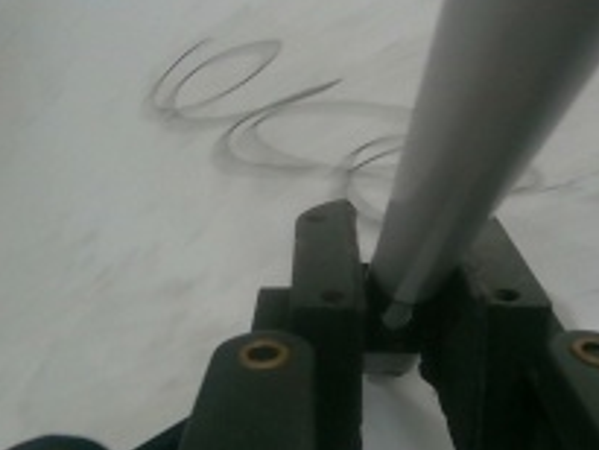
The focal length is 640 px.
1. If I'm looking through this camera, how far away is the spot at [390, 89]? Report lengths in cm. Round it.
15 cm
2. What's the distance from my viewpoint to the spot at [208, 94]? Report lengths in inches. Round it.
7 in
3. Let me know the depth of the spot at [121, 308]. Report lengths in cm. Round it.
17 cm
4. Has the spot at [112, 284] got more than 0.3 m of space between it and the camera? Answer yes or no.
no
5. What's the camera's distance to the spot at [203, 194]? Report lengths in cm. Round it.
17 cm
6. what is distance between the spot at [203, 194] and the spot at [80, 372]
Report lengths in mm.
54 mm
